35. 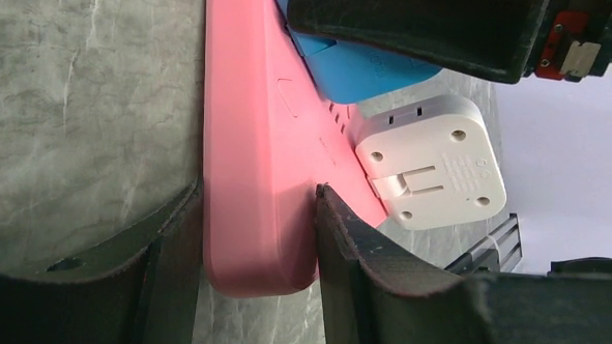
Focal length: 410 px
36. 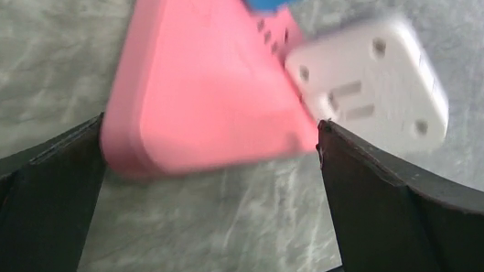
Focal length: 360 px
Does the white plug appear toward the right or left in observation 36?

right

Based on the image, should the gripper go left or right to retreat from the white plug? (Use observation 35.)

left

